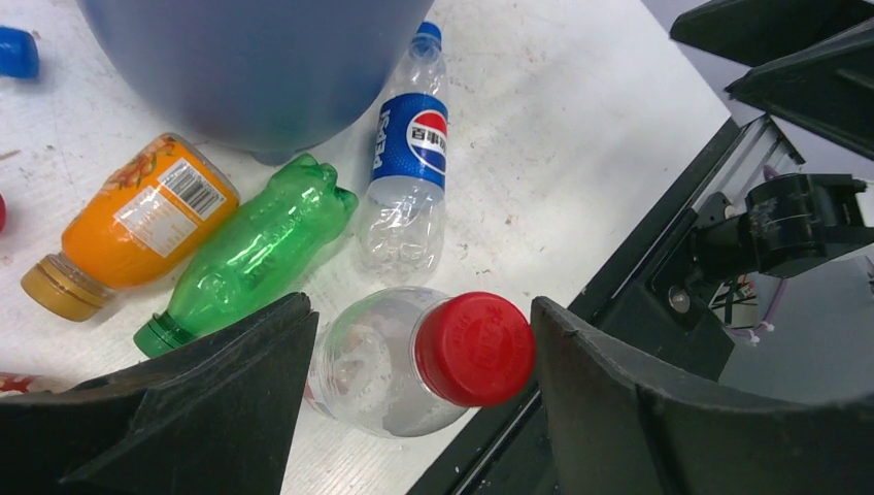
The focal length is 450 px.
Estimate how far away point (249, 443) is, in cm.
9.9
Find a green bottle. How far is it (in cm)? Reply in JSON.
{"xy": [259, 250], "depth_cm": 28.0}
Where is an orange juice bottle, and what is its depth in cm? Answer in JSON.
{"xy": [168, 198], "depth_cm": 25.6}
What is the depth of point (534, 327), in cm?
14.0
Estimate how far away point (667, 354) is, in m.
0.447
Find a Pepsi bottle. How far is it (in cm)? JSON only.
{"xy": [402, 219], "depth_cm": 33.9}
